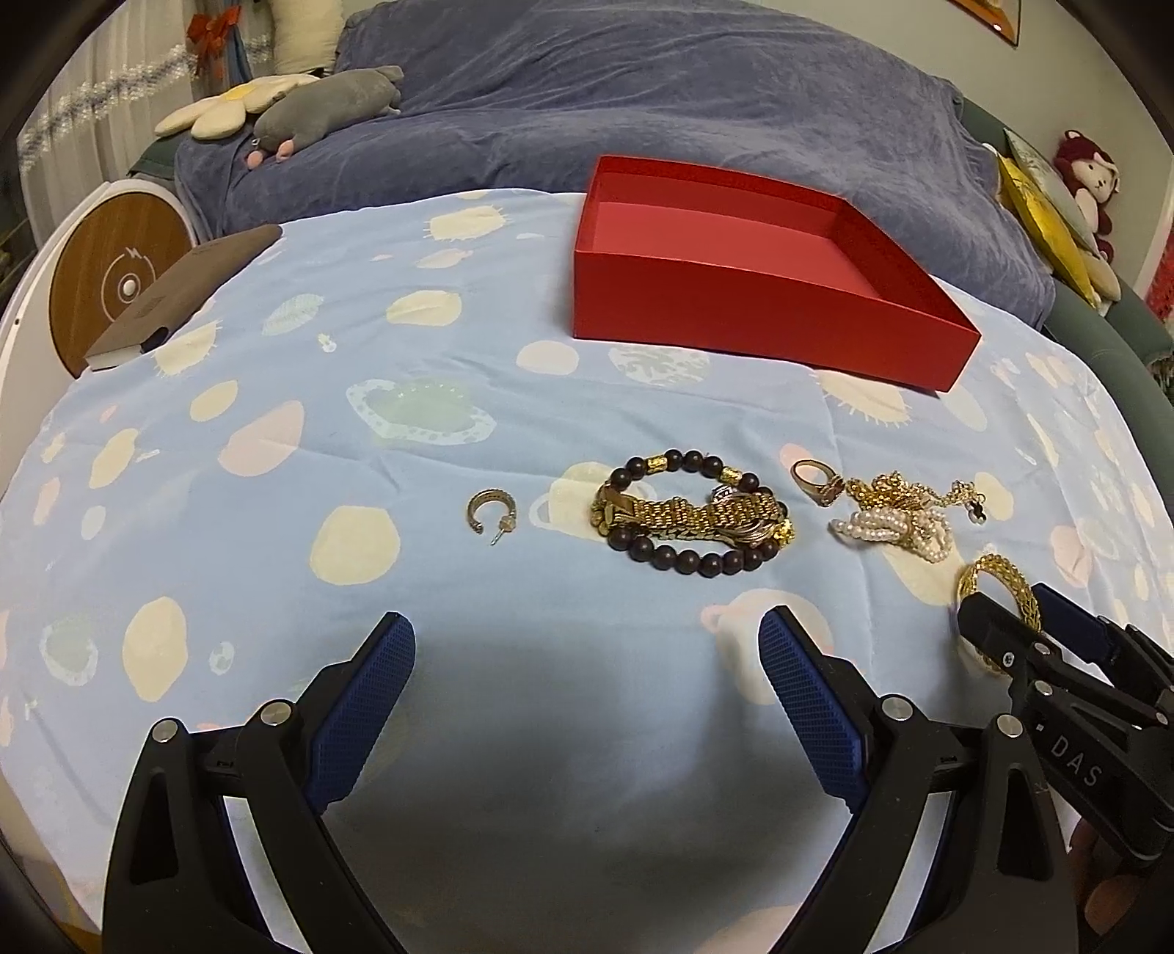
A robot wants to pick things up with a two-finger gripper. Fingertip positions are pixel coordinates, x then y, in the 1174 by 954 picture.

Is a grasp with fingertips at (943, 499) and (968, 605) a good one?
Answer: No

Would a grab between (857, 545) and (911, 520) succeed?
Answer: No

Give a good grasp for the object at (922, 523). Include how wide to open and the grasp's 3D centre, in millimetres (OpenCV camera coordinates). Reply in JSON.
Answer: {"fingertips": [[883, 498], [904, 569]], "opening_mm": 34, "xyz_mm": [126, 16, 157]}

